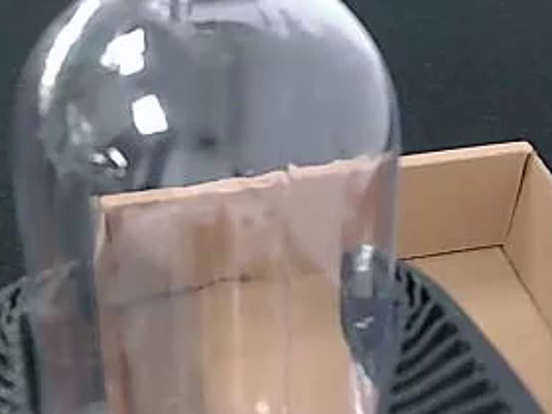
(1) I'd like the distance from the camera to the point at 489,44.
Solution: ~16.3 inches
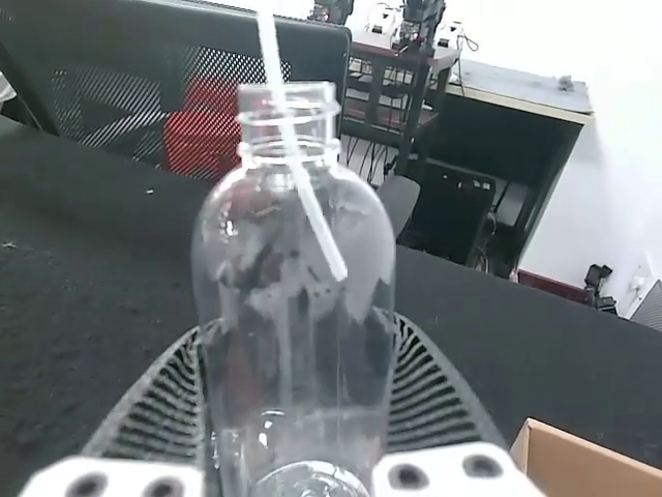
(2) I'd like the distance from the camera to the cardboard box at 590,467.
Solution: ~8.5 inches
